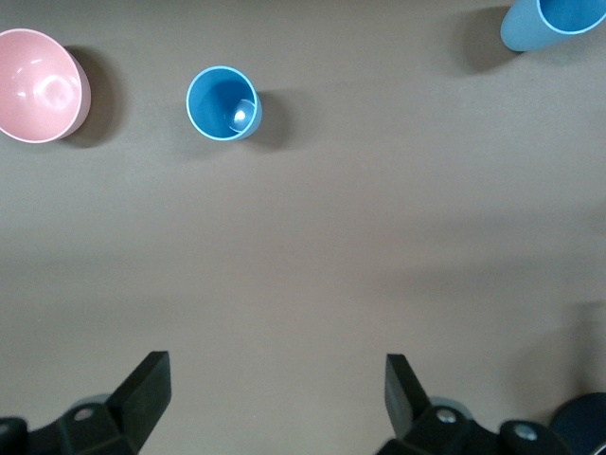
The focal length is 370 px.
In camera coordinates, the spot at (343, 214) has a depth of 52 cm.
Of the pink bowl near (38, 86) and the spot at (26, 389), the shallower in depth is the pink bowl near (38, 86).
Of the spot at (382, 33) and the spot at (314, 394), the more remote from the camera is the spot at (314, 394).
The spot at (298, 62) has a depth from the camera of 49 cm.
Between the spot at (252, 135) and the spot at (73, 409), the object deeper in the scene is the spot at (252, 135).
